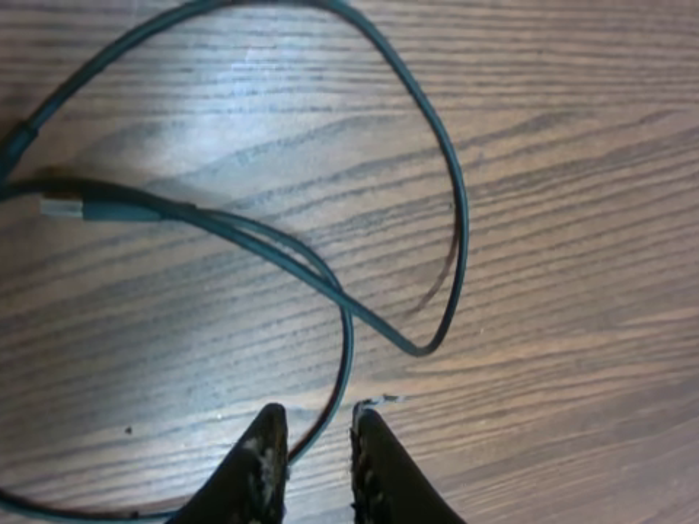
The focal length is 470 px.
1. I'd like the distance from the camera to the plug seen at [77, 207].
0.160 m.
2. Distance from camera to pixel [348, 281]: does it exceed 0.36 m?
No.
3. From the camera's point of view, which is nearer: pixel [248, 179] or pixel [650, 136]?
Pixel [248, 179].
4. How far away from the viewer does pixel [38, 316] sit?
0.165 m.
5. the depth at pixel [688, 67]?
0.253 m.
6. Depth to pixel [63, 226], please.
0.161 m.
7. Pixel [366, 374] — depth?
0.227 m.
